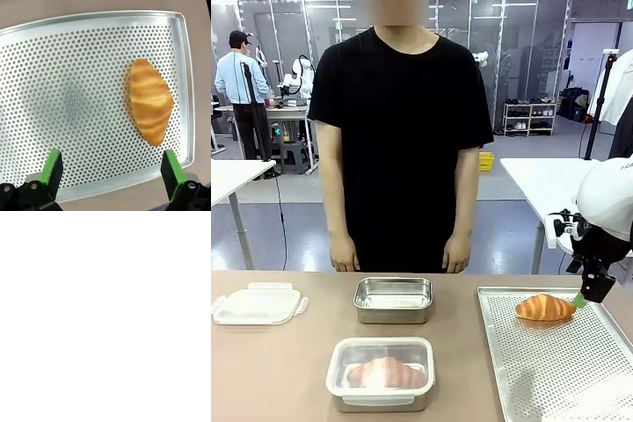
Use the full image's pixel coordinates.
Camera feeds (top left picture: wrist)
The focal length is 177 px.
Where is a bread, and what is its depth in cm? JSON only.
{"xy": [150, 100], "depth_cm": 24.9}
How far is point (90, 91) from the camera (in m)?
0.275
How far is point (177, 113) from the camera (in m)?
0.318
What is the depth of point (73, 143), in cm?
28.3
